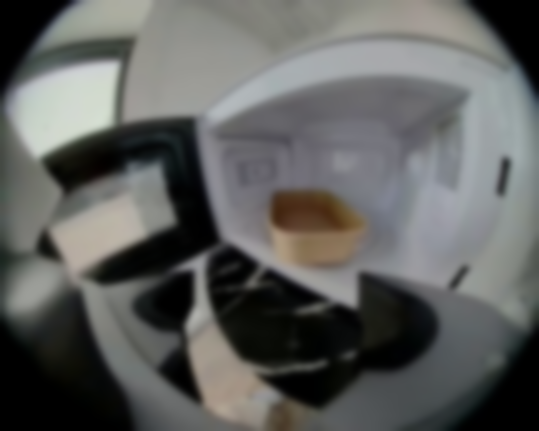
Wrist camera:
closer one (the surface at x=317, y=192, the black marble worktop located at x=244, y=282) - The black marble worktop located at x=244, y=282.
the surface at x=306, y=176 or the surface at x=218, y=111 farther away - The surface at x=306, y=176.
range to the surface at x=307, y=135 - 29.5 cm.
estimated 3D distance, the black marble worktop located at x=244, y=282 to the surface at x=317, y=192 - 21.0 cm.
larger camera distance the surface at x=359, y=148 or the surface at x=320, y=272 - The surface at x=359, y=148.
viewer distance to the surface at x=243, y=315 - 13.1 cm.
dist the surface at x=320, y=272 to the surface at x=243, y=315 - 10.7 cm.
